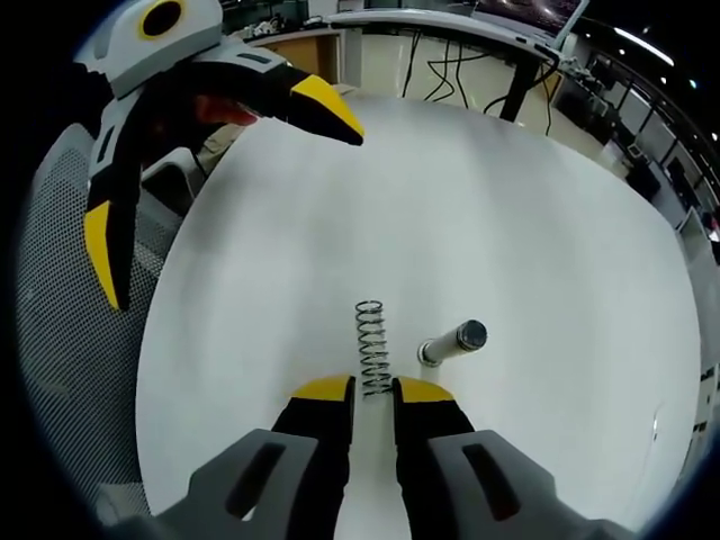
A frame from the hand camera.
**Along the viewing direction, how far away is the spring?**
approximately 13.8 cm

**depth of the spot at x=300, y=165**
approximately 20.1 cm

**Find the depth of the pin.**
approximately 9.0 cm

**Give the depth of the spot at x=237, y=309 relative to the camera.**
approximately 14.1 cm

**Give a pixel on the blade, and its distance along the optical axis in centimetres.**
I don't see the blade anywhere in the frame.

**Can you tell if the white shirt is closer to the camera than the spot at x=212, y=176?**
I don't see the white shirt anywhere in the frame.

